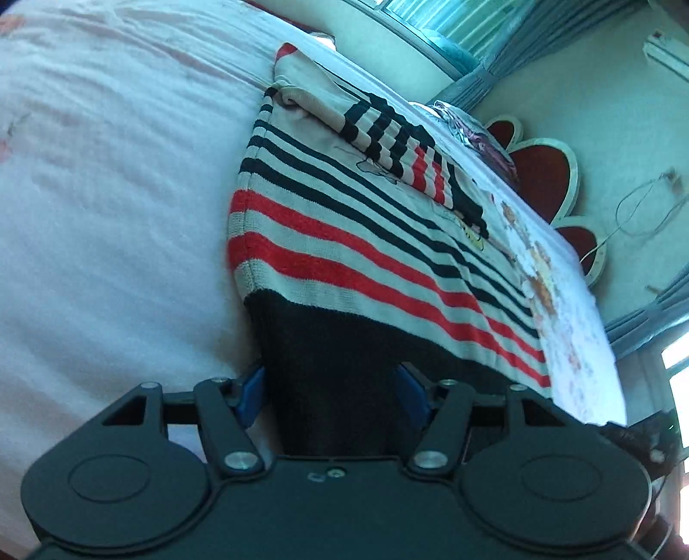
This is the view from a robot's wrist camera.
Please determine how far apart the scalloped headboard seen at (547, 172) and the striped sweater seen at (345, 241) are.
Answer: About 188.0 centimeters
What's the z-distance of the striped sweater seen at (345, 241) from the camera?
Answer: About 23.0 centimeters
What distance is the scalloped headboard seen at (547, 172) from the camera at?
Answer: About 149.2 centimeters
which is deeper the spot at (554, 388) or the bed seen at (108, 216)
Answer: The spot at (554, 388)
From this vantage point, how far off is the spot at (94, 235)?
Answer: About 12.4 centimeters
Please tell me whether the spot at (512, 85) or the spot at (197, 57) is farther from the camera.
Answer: The spot at (512, 85)
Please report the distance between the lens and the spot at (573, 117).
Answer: About 142.6 centimeters
